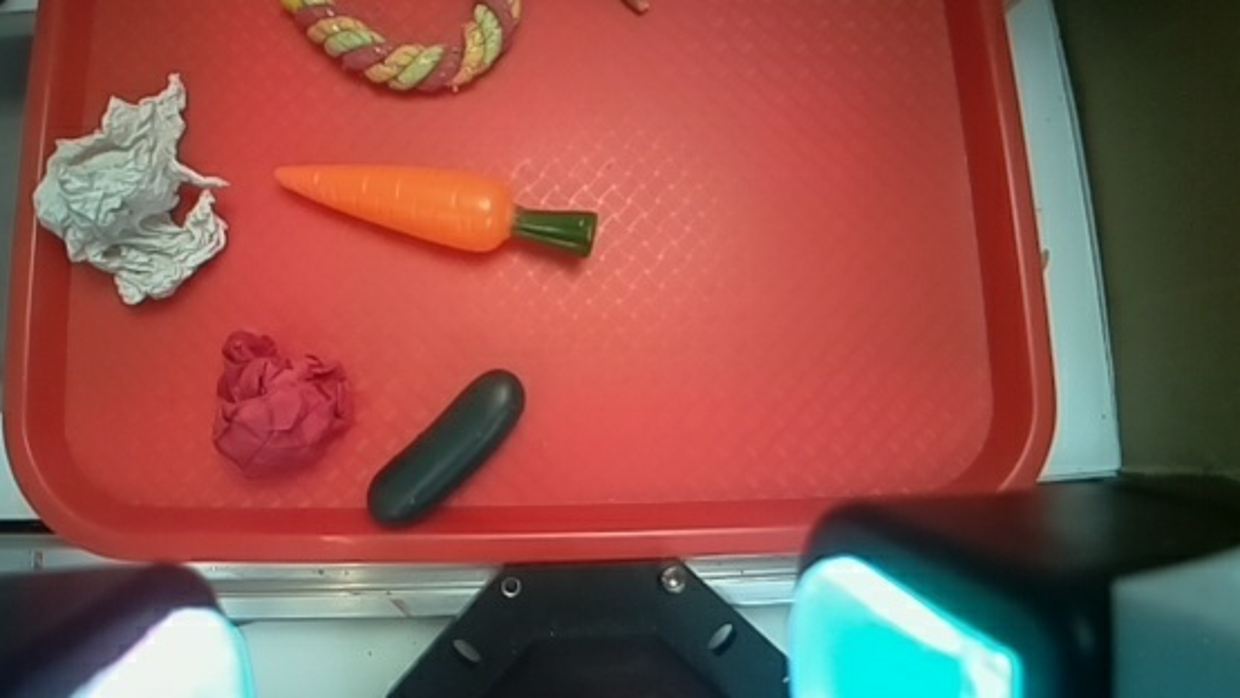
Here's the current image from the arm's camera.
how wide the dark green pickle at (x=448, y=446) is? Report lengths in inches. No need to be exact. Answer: 1 inch
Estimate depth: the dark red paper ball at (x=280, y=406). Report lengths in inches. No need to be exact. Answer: 10 inches
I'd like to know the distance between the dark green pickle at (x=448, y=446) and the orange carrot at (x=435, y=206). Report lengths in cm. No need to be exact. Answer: 9 centimetres
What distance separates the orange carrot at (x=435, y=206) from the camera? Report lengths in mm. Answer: 274 millimetres
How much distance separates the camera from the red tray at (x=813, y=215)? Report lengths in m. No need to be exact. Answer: 0.29 metres
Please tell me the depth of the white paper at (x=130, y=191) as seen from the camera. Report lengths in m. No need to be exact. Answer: 0.26 metres
